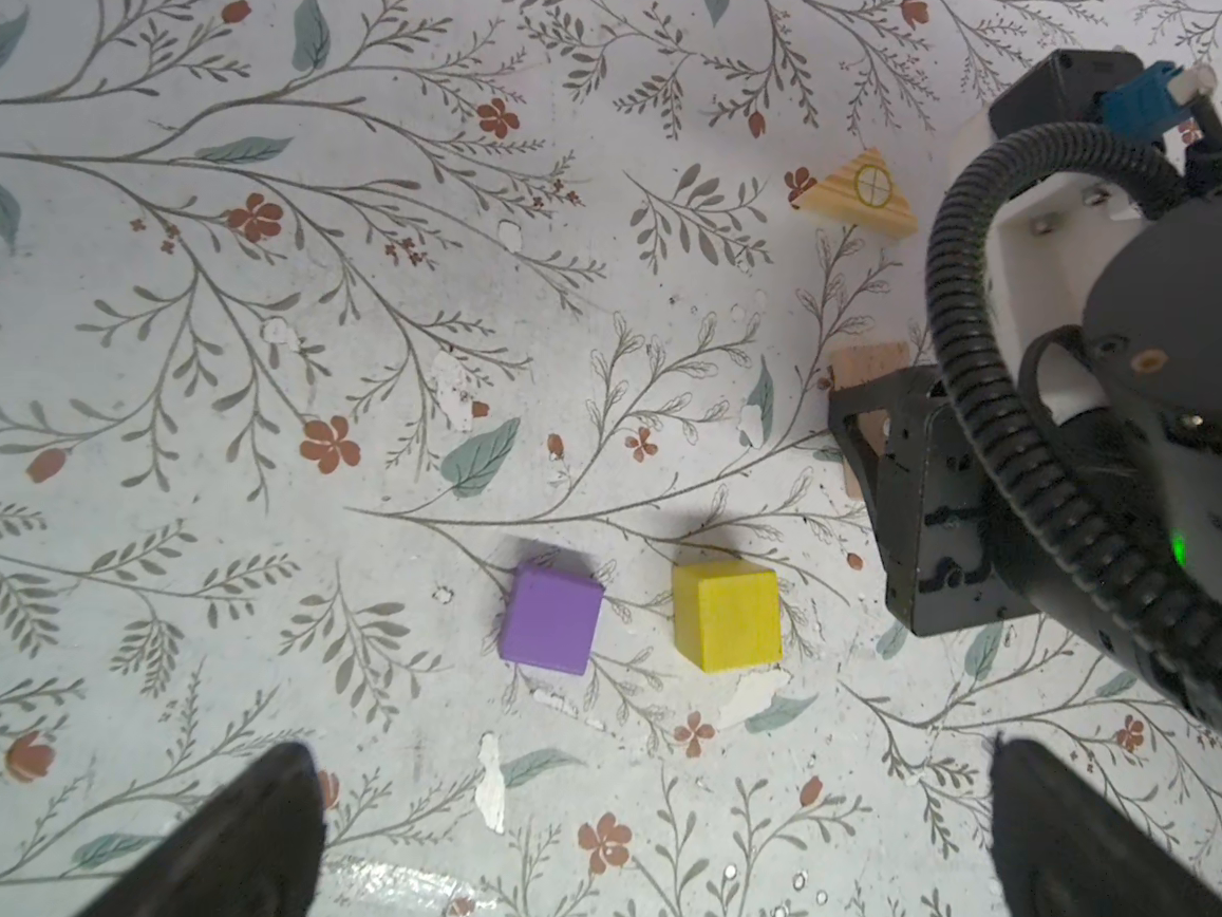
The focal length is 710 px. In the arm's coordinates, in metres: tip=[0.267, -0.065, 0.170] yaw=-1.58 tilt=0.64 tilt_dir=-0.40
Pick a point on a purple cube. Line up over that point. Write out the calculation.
Purple cube: pixel (550, 618)
Going straight down, the gripper lands at: (534, 594)
Error right in the image ≈ 0.005 m
Error up in the image ≈ -0.008 m
Image right, in the arm's axes = (cos(yaw), sin(yaw)) = (cos(-1.58), sin(-1.58)) = (-0.009, -1.000)
Image up, in the arm's axes = (-sin(yaw), cos(yaw)) = (1.000, -0.009)
Move = error right · image right + error up · image up = 0.005 · (-0.009, -1.000) + (-0.008) · (1.000, -0.009) = (-0.008, -0.005) m
Target = tip + move = (0.267, -0.065) + (-0.008, -0.005) = (0.259, -0.070) m
Distance to move = √((-0.008)² + (-0.005)²) = 0.009 m
Already lined up (within 0.02 m)? 0.009 < 0.02, so yes
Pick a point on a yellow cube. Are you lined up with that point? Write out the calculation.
Yellow cube: pixel (727, 597)
Going straight down, the gripper lands at: (534, 594)
Error right in the image ≈ 0.064 m
Error up in the image ≈ -0.002 m
Image right, in the arm's axes = (cos(yaw), sin(yaw)) = (cos(-1.58), sin(-1.58)) = (-0.009, -1.000)
Image up, in the arm's axes = (-sin(yaw), cos(yaw)) = (1.000, -0.009)
Move = error right · image right + error up · image up = 0.064 · (-0.009, -1.000) + (-0.002) · (1.000, -0.009) = (-0.003, -0.064) m
Target = tip + move = (0.267, -0.065) + (-0.003, -0.064) = (0.264, -0.129) m
Distance to move = √((-0.003)² + (-0.064)²) = 0.064 m
Lined up (within 0.02 m)? 0.064 ≥ 0.02, so no
